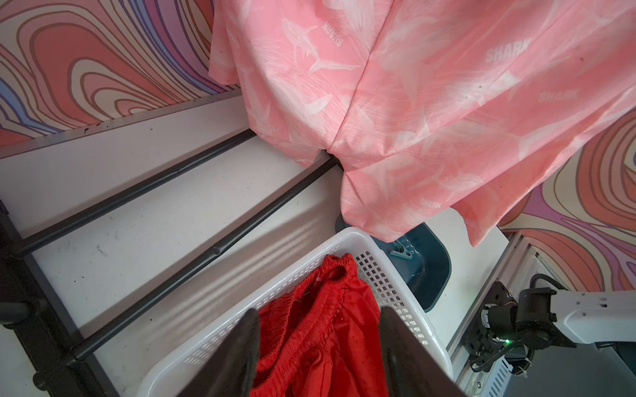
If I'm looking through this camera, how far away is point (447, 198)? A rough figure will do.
Around 25 cm.
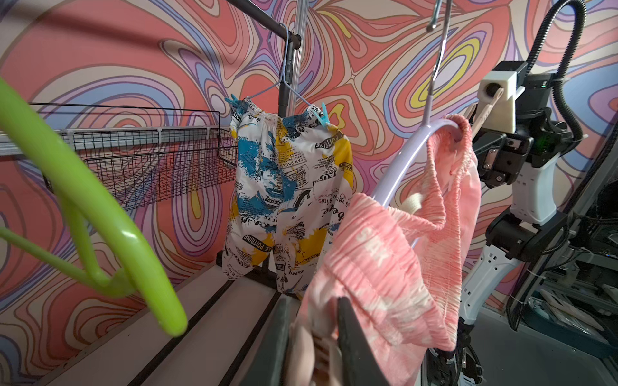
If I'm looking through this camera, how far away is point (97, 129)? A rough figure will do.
Around 41 cm.
